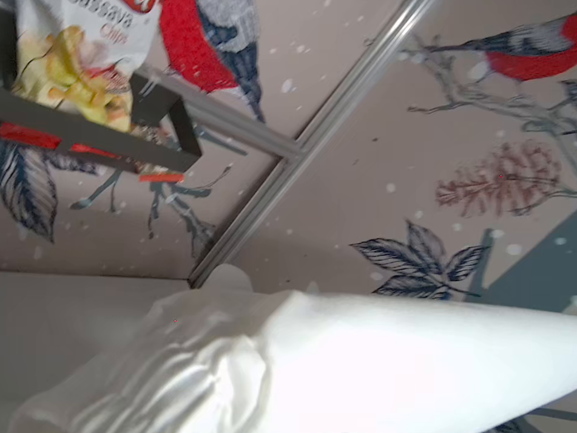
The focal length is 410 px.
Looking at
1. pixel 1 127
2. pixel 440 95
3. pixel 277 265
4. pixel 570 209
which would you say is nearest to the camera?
pixel 1 127

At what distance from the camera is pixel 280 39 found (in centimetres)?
72.2

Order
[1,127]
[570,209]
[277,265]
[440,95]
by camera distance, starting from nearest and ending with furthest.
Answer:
1. [1,127]
2. [570,209]
3. [440,95]
4. [277,265]

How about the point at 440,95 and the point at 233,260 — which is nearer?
the point at 440,95

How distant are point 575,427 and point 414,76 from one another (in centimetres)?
56.5

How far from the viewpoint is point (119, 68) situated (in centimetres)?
45.0

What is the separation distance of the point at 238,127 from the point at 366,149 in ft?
0.882

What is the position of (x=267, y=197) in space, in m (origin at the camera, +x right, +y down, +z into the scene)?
(-0.057, -0.040, 0.965)

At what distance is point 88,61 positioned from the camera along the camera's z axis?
0.411 m

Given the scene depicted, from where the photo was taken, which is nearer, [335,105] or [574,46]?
[574,46]

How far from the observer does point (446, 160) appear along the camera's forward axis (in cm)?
81.0

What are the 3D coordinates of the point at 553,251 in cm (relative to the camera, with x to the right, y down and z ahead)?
(37.0, 5.0, 73.0)

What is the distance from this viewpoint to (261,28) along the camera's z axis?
68.4cm

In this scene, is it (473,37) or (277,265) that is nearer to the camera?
(473,37)

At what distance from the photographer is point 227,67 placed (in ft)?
2.266

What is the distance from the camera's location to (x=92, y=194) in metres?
0.701

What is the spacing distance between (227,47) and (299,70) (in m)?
0.176

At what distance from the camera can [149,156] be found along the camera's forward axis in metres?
0.498

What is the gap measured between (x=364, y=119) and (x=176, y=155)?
473 millimetres

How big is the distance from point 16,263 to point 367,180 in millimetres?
703

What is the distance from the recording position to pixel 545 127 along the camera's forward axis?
0.748 metres

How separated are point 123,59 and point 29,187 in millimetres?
312

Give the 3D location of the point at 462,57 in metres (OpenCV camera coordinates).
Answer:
(0.279, -0.254, 0.812)
